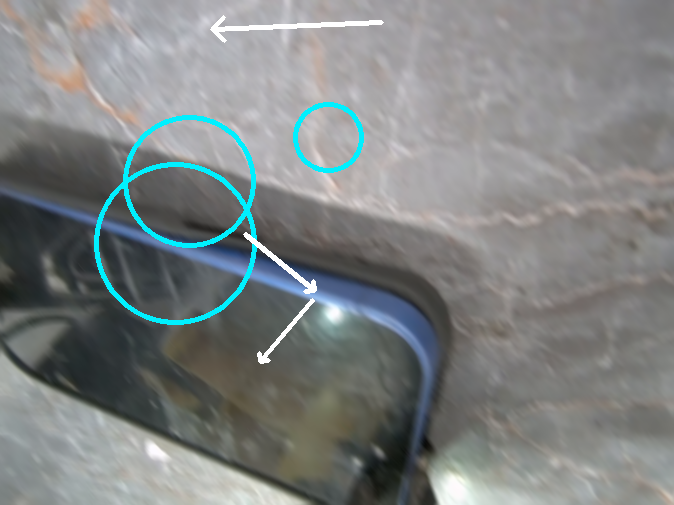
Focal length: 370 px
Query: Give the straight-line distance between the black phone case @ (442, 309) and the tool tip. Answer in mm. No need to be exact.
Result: 49 millimetres
